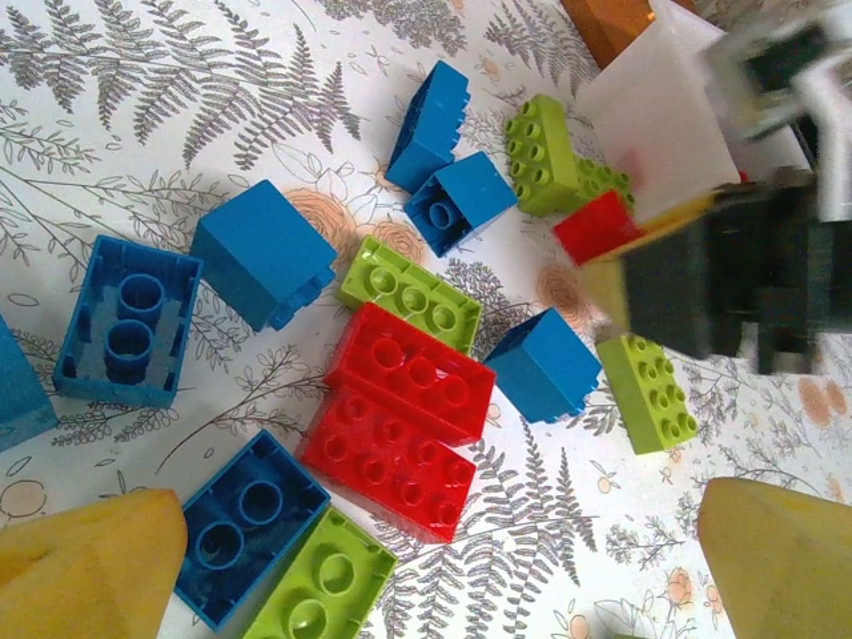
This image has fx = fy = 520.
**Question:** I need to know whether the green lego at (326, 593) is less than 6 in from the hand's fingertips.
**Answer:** yes

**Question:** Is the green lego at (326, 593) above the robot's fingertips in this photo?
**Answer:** No.

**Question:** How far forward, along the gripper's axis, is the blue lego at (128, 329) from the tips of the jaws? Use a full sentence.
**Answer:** Along the gripper's pointing direction, the blue lego at (128, 329) lies ahead of the fingertips by 7.2 cm.

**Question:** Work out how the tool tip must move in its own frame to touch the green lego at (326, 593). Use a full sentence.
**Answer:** The hand-frame displacement from the fingertips to the green lego at (326, 593) is 3.5 cm left, 8.0 cm down and 4.2 cm forward.

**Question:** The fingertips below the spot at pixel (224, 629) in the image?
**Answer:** No.

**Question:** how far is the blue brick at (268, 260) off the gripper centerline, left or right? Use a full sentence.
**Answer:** Taken left-right from the claw, the blue brick at (268, 260) is located 5.8 cm left.

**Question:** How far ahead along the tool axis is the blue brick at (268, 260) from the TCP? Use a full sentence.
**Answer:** For the fingertips to be even with the blue brick at (268, 260), the arm must advance 10.0 cm.

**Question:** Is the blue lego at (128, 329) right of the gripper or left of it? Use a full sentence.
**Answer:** In the photo, the blue lego at (128, 329) is found to the left of the gripper.

